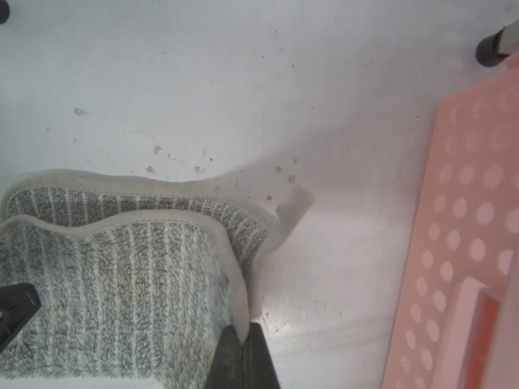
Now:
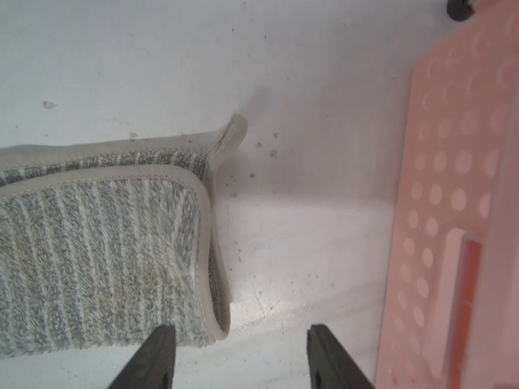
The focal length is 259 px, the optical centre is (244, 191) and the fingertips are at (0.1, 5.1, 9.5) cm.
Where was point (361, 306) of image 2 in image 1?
[367, 339]
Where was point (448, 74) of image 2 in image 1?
[474, 123]
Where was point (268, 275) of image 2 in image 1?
[276, 297]
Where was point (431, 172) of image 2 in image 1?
[450, 216]
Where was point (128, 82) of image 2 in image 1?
[157, 98]
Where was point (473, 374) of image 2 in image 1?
out of view
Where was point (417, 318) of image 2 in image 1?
[425, 361]
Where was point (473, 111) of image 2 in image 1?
[498, 164]
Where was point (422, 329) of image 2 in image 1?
[430, 373]
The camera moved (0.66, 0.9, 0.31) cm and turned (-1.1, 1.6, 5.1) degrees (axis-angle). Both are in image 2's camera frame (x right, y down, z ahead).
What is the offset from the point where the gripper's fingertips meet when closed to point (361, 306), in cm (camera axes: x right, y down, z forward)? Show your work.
Same point in image 1: (367, 339)
Lens distortion: small, but non-square pixels can throw off triangulation
Depth ≈ 17.3 cm
Right of the camera ≈ 7.8 cm
Down from the camera ≈ 7.2 cm
Offset = (right, down, depth) - fingertips = (7.8, 7.2, 17.3) - (0.1, 5.1, 9.5) = (7.7, 2.1, 7.8) cm
Between the fingers? no
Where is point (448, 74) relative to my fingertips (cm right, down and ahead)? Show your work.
Same point in image 1: (474, 123)
Lens distortion: small, but non-square pixels can throw off triangulation
Depth ≈ 12.4 cm
Right of the camera ≈ 9.8 cm
Down from the camera ≈ -5.2 cm
Offset = (right, down, depth) - fingertips = (9.8, -5.2, 12.4) - (0.1, 5.1, 9.5) = (9.7, -10.3, 2.9) cm
Between the fingers? no
